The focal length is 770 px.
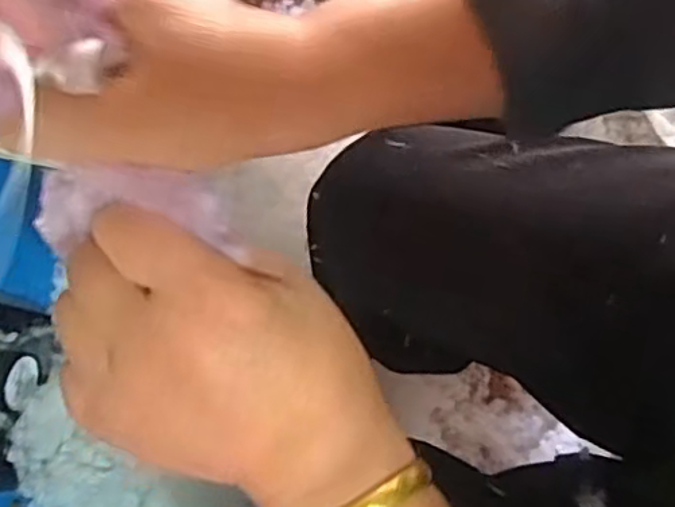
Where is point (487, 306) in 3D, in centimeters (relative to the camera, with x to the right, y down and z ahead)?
(9.4, 3.3, 48.0)

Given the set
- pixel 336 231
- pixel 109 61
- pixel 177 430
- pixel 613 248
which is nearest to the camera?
pixel 109 61

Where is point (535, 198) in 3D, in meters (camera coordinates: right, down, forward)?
(0.115, -0.032, 0.436)

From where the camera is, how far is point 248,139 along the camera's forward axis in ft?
0.826

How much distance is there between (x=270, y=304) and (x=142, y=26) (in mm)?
96

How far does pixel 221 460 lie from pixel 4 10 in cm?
15.9

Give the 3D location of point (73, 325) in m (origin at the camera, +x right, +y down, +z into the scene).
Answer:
(-0.089, 0.024, 0.268)

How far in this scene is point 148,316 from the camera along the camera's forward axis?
0.253 metres

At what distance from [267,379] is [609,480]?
0.967 feet

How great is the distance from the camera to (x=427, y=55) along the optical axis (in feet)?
0.884

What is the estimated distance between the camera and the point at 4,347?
0.683m

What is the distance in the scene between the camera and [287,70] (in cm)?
24.8

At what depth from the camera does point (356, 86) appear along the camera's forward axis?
0.258 metres

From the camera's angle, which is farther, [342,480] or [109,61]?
[342,480]

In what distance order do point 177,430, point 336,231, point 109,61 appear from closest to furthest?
1. point 109,61
2. point 177,430
3. point 336,231

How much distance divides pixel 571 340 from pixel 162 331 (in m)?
0.287

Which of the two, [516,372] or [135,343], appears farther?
[516,372]

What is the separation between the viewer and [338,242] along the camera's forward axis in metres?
0.494

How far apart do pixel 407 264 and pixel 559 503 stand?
0.166m

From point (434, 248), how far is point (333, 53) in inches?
9.41

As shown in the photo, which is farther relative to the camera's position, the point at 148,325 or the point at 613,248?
the point at 613,248

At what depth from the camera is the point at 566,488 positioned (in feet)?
1.512

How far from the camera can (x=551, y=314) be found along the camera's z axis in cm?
46.0
